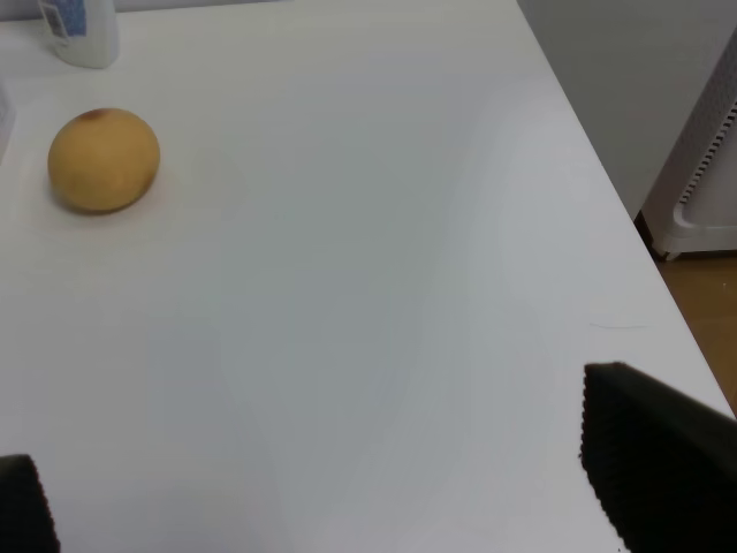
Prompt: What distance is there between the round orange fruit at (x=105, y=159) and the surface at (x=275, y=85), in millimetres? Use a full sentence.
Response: Taking depth into account, the round orange fruit at (x=105, y=159) and the surface at (x=275, y=85) are 151 mm apart.

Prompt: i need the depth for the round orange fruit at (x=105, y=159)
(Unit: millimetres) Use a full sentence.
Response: Measured from the camera, the round orange fruit at (x=105, y=159) is 397 mm away.

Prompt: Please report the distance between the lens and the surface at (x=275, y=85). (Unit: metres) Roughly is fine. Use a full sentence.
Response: The range from the camera to the surface at (x=275, y=85) is 0.50 m.

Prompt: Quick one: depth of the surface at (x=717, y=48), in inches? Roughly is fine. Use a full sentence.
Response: In this image, the depth of the surface at (x=717, y=48) is roughly 29 in.

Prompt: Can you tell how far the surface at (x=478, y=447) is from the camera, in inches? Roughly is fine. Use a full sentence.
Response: The surface at (x=478, y=447) has a depth from the camera of 13 in.

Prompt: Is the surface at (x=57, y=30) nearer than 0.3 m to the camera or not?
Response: no

